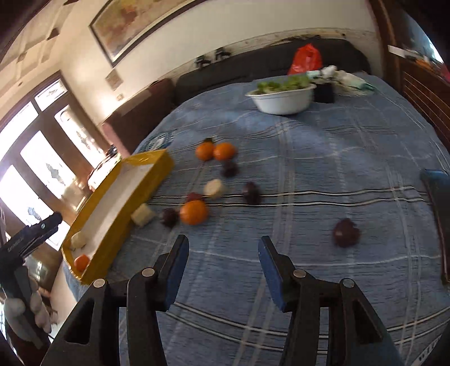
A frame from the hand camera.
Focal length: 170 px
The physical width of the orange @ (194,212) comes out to 38 mm.
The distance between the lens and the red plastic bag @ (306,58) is 669 mm.
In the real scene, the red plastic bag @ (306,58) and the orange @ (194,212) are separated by 1054 mm, point to point.
